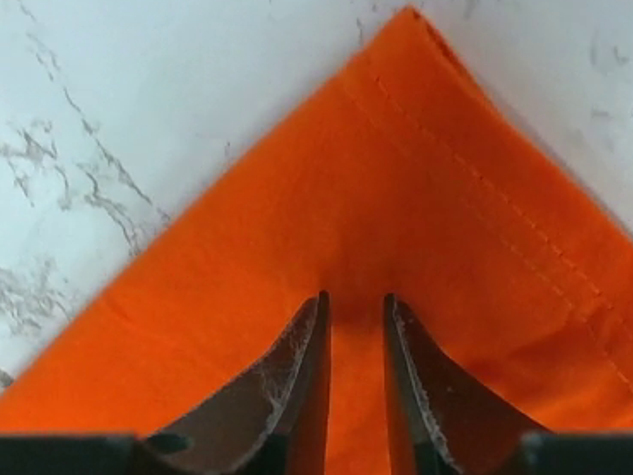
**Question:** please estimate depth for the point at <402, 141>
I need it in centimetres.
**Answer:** 13.7cm

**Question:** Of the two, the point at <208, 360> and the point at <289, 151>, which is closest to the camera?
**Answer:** the point at <289, 151>

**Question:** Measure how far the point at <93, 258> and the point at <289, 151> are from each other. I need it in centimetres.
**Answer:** 6.4cm

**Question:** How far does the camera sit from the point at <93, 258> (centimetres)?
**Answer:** 17.7cm

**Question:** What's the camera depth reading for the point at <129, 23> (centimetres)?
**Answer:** 15.2cm

